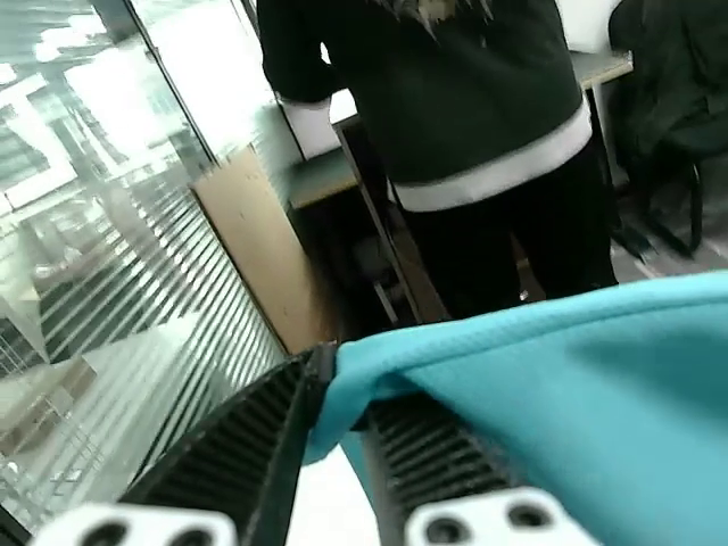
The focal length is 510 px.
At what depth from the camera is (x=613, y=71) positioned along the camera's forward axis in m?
1.647

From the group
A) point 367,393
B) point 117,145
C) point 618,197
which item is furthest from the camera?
point 618,197

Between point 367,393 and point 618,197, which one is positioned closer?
point 367,393

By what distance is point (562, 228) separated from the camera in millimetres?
1051

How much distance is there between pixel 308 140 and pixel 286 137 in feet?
0.939

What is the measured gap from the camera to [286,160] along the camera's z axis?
2122 mm

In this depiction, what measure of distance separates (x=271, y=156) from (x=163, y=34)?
2.008ft

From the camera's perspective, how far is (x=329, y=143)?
8.146 ft

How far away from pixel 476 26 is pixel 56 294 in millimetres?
818

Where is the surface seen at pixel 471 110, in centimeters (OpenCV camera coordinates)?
(19.3, -29.0, 91.9)

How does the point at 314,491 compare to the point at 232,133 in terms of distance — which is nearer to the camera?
the point at 314,491

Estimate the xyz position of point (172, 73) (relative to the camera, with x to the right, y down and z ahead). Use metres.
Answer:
(-0.528, -0.553, 1.428)

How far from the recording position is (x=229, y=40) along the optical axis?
6.287 ft

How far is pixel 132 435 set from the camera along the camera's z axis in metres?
0.877

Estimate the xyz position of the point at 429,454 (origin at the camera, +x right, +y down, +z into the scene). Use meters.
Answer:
(0.012, 0.032, 0.091)

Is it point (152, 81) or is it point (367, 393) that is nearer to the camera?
point (367, 393)

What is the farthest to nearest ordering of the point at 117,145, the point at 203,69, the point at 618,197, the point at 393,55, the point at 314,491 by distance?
1. the point at 618,197
2. the point at 203,69
3. the point at 117,145
4. the point at 393,55
5. the point at 314,491

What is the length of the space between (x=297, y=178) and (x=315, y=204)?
0.176 meters

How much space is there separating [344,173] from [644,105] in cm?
116.0

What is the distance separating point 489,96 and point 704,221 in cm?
142.1

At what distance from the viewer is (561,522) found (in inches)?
2.85

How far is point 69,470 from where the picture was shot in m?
0.739

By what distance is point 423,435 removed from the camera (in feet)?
0.317
